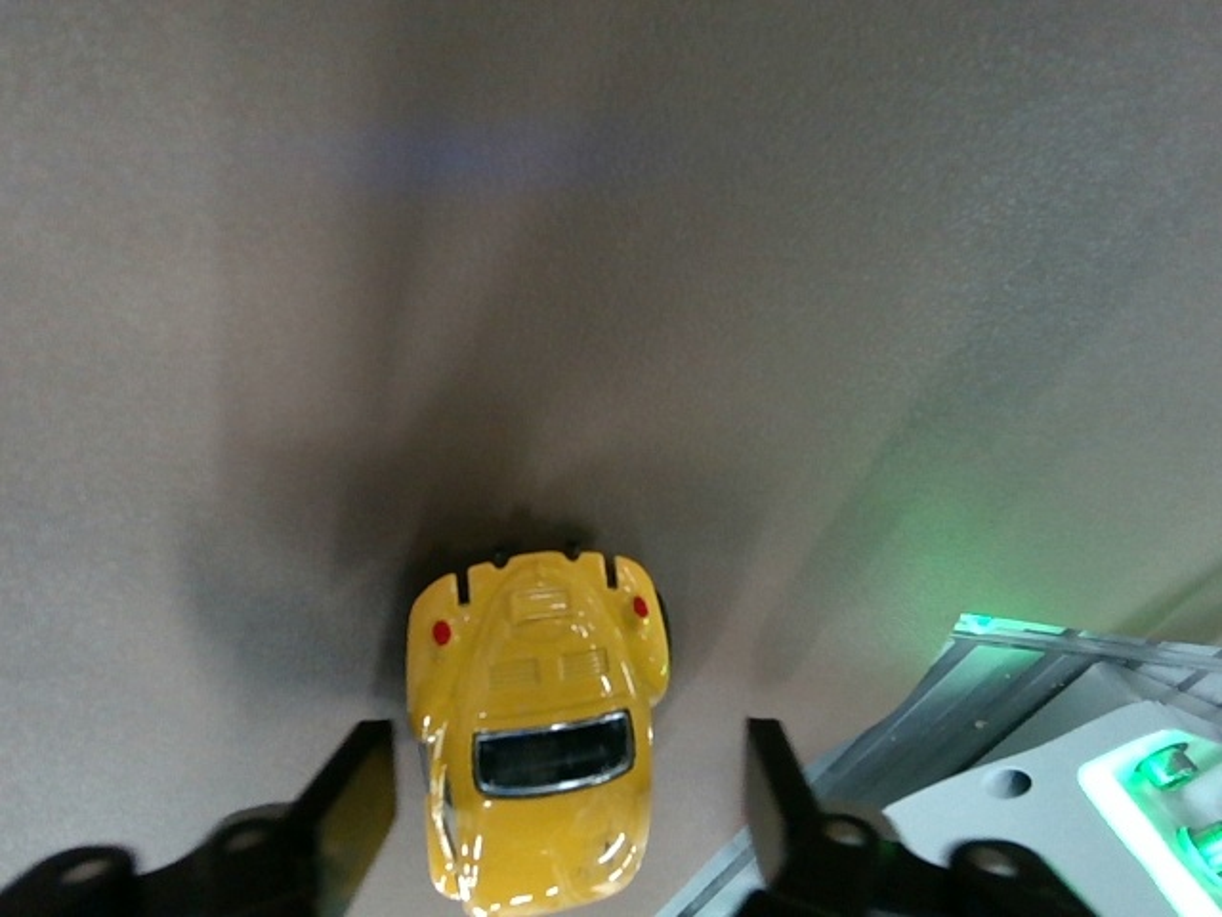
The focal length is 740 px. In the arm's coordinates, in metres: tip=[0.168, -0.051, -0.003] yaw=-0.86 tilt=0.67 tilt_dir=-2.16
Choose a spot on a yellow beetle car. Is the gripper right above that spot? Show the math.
Yellow beetle car: at (537, 650)
Going straight down, the gripper lands at: (564, 715)
Offset right in the image ≈ -0.003 m
Offset up in the image ≈ 0.056 m
Image right, in the arm's axes = (cos(yaw), sin(yaw)) = (cos(-0.86), sin(-0.86)) = (0.652, -0.758)
Image up, in the arm's axes = (-sin(yaw), cos(yaw)) = (0.758, 0.652)
Move = offset right × image right + offset up × image up = -0.003 × (0.652, -0.758) + 0.056 × (0.758, 0.652) = (0.040, 0.039) m
Goal = tip + move = (0.168, -0.051) + (0.040, 0.039) = (0.208, -0.012) m
Distance to move = √(0.040² + 0.039²) = 0.056 m
Lined up (within 0.02 m)? 0.056 ≥ 0.02, so no
